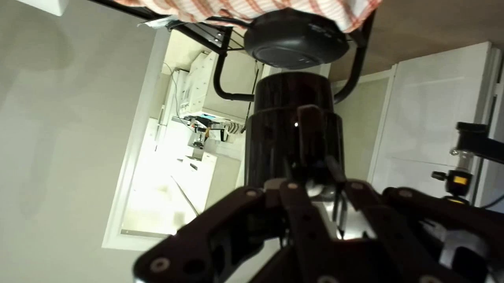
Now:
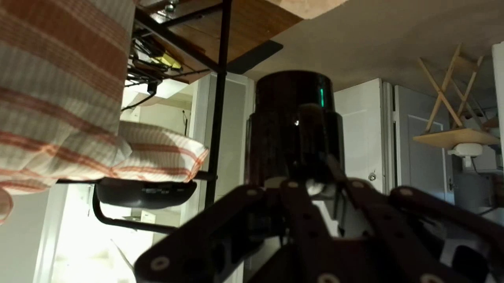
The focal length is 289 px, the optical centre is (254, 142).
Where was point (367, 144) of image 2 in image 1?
[456, 116]
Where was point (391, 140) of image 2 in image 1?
[487, 115]
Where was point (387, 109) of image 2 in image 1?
[490, 80]
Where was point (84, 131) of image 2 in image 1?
out of view
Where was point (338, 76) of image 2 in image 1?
[436, 35]
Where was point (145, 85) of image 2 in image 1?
out of view
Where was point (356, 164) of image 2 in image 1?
[435, 137]
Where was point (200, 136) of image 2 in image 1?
hidden
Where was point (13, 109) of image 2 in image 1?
out of view
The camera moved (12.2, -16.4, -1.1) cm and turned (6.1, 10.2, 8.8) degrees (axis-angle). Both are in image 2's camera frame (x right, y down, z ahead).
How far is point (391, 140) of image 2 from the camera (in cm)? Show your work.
Same point in image 1: (487, 115)
Lens distortion: small
With the camera's turn undone = (487, 115) rotated by (-6.1, -10.2, -8.8) degrees = (407, 120)
Shift in y = 120 − 140 = -20 px
Pixels from centre = 120 − 142 = -22 px
Depth = (focal length × move down − pixels from centre × move ahead) ÷ shift = (289 × (-16.4) − (-22) × (-1.1)) ÷ (-20) = (-4739.6 − 24.2) ÷ (-20) = -4763.8 ÷ (-20) = 238.2 cm
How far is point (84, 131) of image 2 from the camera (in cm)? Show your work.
Same point in image 1: out of view, so can't triangulate
Estimated depth ≈ 25.5 cm
